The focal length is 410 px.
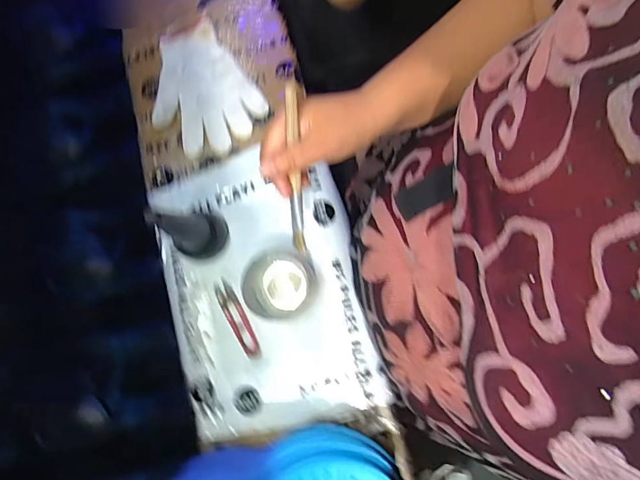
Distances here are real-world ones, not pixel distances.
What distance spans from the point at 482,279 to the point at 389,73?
8.48 inches

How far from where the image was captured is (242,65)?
592 mm

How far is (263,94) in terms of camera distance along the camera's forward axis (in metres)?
0.583

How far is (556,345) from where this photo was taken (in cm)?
20.8

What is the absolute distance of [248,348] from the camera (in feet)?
1.703

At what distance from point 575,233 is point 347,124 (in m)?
0.208

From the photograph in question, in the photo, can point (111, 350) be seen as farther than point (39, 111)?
No

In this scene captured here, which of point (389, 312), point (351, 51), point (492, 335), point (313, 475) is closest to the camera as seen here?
point (492, 335)

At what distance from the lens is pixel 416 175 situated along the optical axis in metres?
0.369

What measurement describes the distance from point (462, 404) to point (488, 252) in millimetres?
151

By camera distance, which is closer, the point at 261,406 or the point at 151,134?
the point at 261,406

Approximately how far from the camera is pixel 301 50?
741 mm

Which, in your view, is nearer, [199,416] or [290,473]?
[290,473]

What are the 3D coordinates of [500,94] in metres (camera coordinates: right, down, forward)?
(0.114, -0.092, 0.262)

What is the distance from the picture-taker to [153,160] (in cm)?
58.1

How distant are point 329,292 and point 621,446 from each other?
0.357 meters

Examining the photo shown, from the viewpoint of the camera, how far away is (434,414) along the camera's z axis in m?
0.383

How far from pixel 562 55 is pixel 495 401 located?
0.197 meters

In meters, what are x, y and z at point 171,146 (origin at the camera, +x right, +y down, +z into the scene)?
(-0.215, -0.135, 0.591)

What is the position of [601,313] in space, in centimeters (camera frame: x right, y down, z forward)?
(12.9, 3.3, 19.1)

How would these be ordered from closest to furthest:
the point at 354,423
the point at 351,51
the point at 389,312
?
the point at 389,312 → the point at 354,423 → the point at 351,51

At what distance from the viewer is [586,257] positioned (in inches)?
7.88

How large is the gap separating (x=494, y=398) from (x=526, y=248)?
8.9cm
